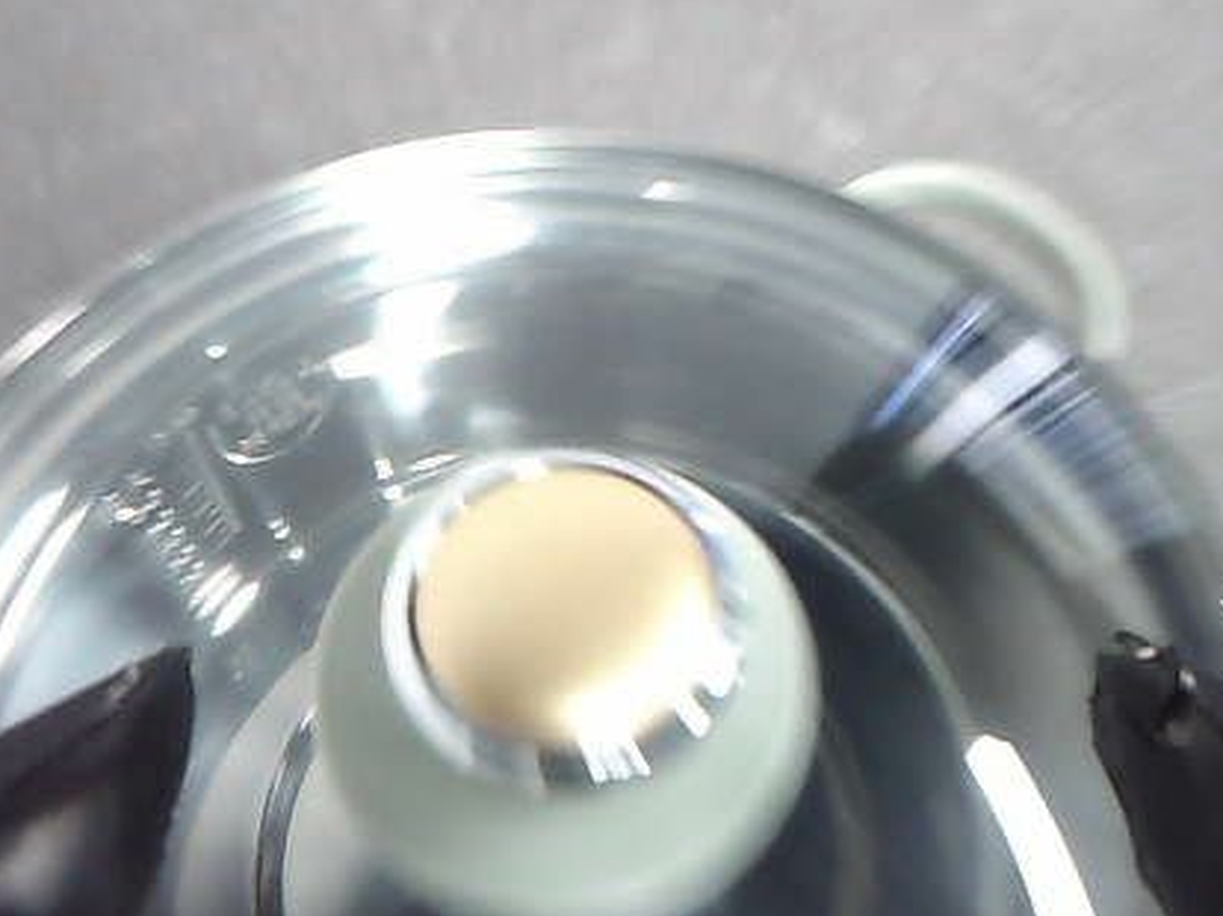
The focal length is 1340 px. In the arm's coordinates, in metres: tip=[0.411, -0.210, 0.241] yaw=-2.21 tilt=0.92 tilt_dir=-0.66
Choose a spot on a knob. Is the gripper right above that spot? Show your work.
Knob: at (565, 672)
Going straight down, the gripper lands at: (642, 824)
Gap right in the picture ≈ -0.010 m
Gap up in the picture ≈ 0.014 m
Picture right, in the arm's axes = (cos(yaw), sin(yaw)) = (cos(-2.21), sin(-2.21)) = (-0.597, -0.803)
Picture up, in the arm's axes = (-sin(yaw), cos(yaw)) = (0.803, -0.597)
Move = gap right × picture right + gap up × picture up = -0.010 × (-0.597, -0.803) + 0.014 × (0.803, -0.597) = (0.017, 0.000) m
Target = tip + move = (0.411, -0.210) + (0.017, 0.000) = (0.428, -0.210) m
Length of the move = √(0.017² + 0.000²) = 0.017 m
Lined up (within 0.02 m)? 0.017 < 0.02, so yes
